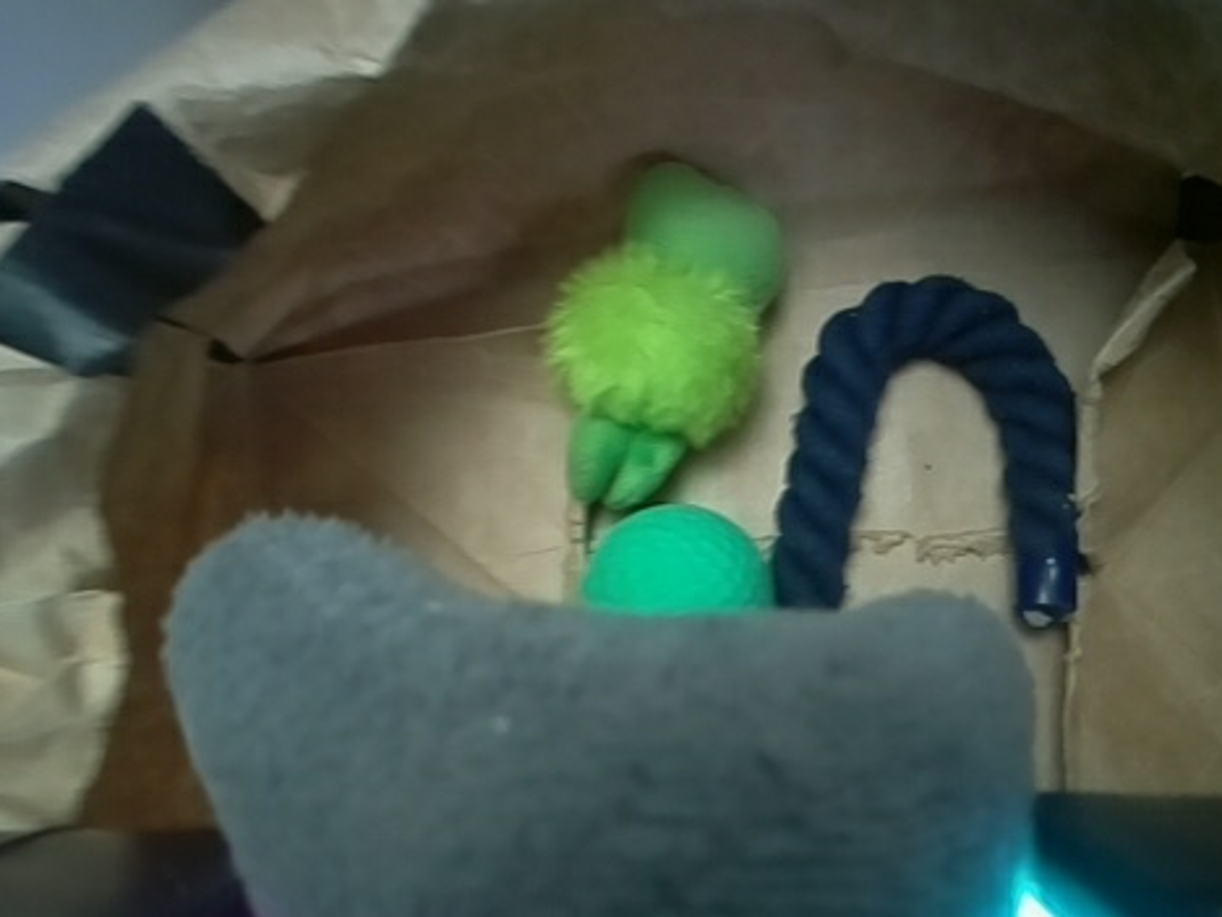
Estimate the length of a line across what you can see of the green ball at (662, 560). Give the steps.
True span ≈ 3.6 cm
Edges: (591, 560), (763, 560)
Apparent span = 763 − 591 = 172 px
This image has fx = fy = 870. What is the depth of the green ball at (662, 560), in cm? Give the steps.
Distance = focal length × true span / apparent span = 870 × 3.6 / 172 = 18.2 cm
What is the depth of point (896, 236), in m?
0.20
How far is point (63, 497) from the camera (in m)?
0.12
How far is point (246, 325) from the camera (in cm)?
20.2
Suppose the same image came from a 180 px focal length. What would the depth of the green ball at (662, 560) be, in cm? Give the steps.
Distance = focal length × true span / apparent span = 180 × 3.6 / 172 = 3.8 cm
